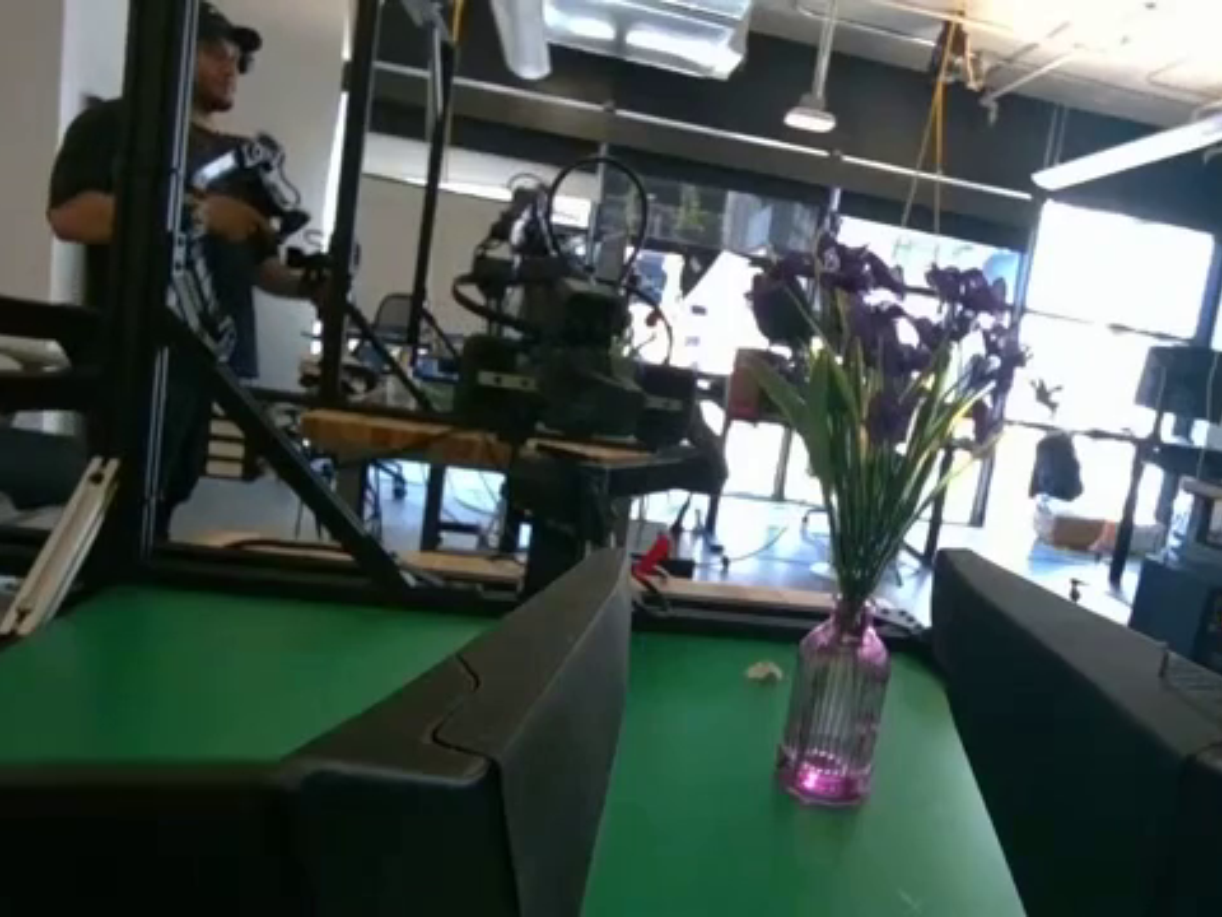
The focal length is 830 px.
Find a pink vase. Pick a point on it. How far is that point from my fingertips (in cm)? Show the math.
Where the fingertips would meet: at (806, 593), depth ≈ 10.9 cm
Pink vase: at (843, 666), depth ≈ 49.9 cm
Ahead = object depth − fingertip depth = 49.9 − 10.9 = 39.0 cm
Right of the fingertips ≈ 6.1 cm
Down from the fingertips ≈ 11.0 cm
Total distance = √(ahead² + right² + down²) = √(39.0² + 6.1² + 11.0²) = 41.0 cm
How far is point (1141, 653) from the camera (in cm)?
7.6
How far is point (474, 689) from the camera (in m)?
0.068
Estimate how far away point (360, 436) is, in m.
1.798
